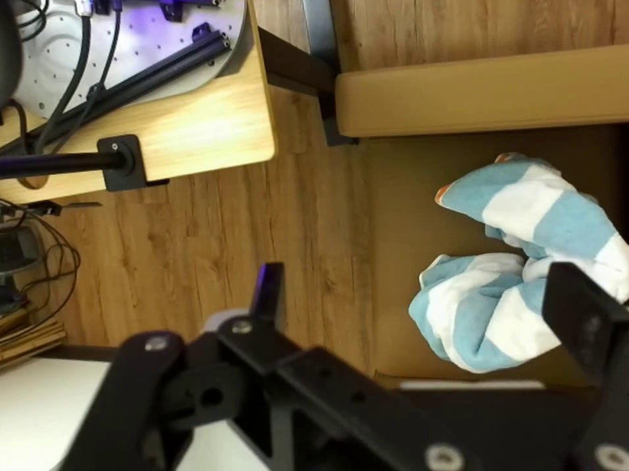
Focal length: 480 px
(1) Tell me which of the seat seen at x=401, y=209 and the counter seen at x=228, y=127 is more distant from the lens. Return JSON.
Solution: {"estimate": "seat"}
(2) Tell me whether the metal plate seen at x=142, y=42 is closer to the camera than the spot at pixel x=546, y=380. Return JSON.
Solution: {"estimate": true}
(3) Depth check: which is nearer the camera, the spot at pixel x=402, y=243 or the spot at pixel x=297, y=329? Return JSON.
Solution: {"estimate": "spot at pixel x=402, y=243"}
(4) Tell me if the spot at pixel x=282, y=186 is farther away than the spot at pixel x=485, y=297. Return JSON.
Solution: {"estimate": true}
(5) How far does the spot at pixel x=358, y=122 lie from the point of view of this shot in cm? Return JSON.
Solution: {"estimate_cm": 73.8}
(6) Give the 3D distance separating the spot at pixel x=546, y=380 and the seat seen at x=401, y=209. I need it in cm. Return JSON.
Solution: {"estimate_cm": 45.8}
